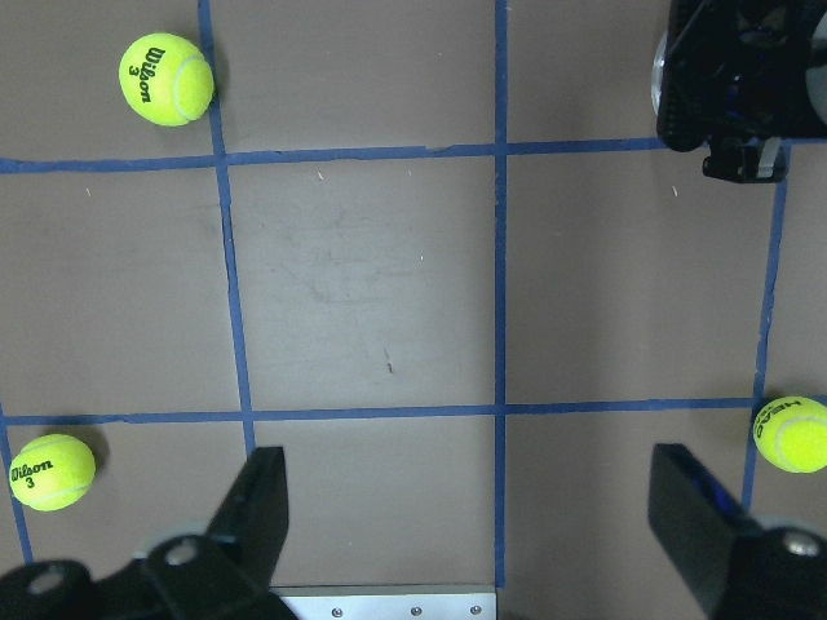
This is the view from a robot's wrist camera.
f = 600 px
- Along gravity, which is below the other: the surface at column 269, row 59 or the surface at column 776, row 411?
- The surface at column 269, row 59
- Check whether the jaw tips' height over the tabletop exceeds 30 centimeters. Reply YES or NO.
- YES
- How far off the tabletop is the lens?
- 52.7 centimeters
